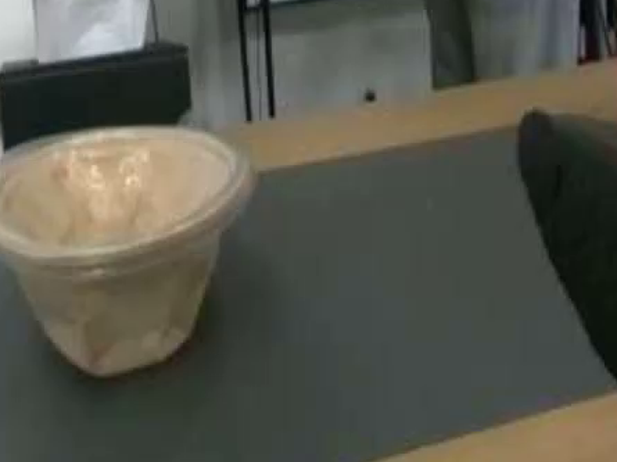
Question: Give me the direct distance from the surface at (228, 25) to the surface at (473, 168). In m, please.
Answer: 2.519 m.

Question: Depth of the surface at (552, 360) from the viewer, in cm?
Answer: 35.6 cm.

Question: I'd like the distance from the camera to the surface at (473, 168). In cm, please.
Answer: 63.0 cm.

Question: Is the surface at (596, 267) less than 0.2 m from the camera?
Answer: Yes.

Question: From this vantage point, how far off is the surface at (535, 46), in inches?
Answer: 52.0 in.

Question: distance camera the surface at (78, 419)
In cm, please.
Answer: 32.8 cm.

